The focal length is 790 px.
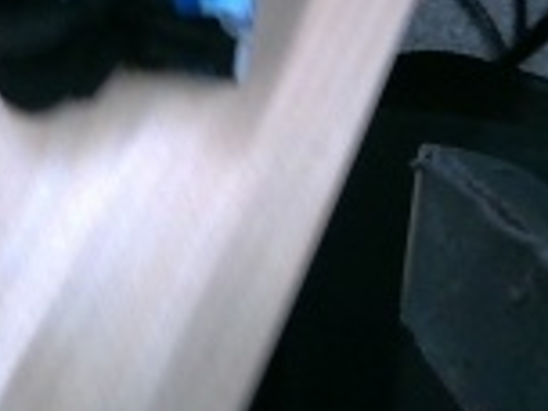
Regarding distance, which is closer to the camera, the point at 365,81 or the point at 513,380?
the point at 513,380

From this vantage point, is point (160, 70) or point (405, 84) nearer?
point (160, 70)

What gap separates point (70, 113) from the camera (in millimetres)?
147

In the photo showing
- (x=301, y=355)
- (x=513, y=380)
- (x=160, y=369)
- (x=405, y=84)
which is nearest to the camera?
(x=513, y=380)

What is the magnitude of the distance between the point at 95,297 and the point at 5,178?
1.13 inches

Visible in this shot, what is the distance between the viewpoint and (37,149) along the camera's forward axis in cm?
14.2

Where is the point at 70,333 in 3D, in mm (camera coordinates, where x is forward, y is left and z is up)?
(130, 34, -22)

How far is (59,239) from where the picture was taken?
136 mm

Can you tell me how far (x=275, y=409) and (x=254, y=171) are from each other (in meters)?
0.141

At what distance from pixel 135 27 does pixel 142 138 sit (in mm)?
21

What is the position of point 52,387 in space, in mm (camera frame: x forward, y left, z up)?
(126, 36, -30)

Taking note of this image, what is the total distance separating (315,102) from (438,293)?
0.208 ft

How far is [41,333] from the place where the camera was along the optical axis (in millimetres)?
129

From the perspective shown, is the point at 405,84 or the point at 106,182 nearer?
the point at 106,182

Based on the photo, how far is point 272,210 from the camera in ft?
0.474

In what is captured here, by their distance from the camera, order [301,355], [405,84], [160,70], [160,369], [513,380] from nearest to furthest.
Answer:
1. [513,380]
2. [160,369]
3. [160,70]
4. [301,355]
5. [405,84]

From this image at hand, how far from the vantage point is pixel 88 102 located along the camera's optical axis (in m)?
0.148

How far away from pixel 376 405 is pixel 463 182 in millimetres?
178

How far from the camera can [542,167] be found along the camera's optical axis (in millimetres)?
287

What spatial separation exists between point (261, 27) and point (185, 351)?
6.8 centimetres

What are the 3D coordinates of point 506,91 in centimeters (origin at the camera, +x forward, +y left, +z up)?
(38.8, -10.5, 5.4)

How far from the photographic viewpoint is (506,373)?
8.9cm

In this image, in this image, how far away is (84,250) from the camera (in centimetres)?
13.6
